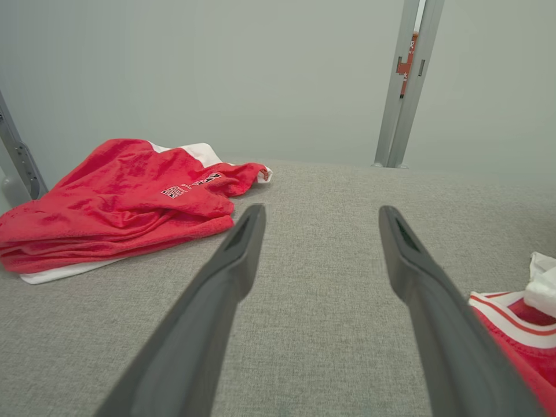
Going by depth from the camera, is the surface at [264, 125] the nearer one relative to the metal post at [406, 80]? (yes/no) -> no
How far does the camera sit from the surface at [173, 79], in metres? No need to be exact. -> 0.67 metres
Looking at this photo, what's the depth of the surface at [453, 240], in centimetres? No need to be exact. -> 27 centimetres
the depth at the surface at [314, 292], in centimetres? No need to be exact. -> 23 centimetres
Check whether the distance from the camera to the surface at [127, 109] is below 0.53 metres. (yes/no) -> no
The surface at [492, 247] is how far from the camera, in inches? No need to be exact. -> 10 inches
